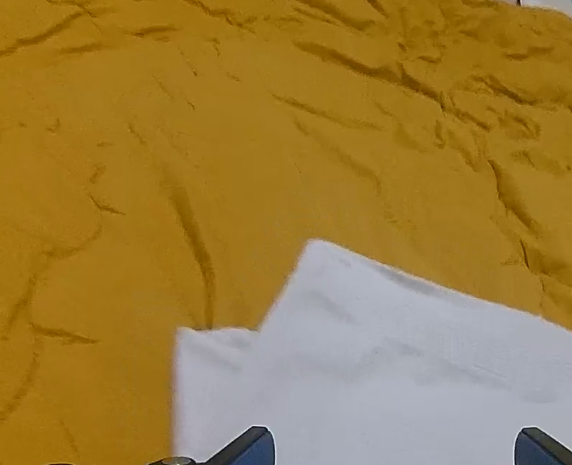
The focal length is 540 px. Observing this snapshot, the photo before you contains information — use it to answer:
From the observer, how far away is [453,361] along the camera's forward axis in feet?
0.841

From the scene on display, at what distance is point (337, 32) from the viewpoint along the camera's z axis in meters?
0.892

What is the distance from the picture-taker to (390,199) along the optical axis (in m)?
0.433

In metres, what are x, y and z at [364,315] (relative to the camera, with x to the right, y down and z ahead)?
(0.040, 0.042, 0.271)

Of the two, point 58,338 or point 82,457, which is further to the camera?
point 58,338

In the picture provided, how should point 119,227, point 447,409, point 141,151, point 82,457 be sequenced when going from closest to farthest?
point 82,457 < point 447,409 < point 119,227 < point 141,151

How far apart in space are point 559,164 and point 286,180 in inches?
16.09

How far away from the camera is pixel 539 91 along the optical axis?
931mm

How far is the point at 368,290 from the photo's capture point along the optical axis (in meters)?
0.288

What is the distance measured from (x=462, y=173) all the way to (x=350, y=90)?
219mm

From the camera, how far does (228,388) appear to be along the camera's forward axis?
21.3 cm

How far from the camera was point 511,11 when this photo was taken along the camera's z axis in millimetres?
1098

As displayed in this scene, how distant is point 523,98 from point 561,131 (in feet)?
0.611

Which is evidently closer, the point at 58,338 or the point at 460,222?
the point at 58,338

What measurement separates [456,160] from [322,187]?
190 millimetres

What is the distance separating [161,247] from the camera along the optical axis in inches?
12.27

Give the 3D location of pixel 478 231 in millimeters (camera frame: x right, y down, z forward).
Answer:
(158, -3, 424)
